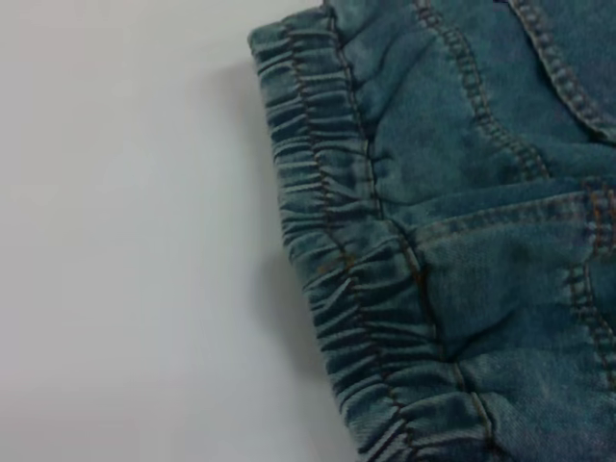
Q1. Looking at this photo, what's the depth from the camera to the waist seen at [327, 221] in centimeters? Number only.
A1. 25.8

